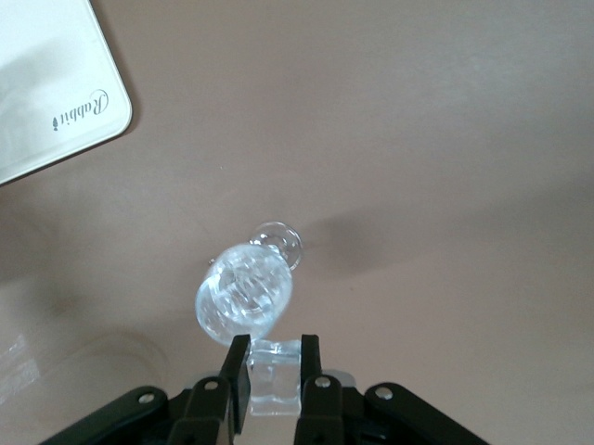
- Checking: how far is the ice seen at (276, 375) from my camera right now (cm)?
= 16.8
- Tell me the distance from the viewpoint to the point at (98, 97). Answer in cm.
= 45.1
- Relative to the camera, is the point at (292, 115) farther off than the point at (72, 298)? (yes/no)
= No
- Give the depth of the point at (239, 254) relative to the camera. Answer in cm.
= 32.0
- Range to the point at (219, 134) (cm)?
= 44.8
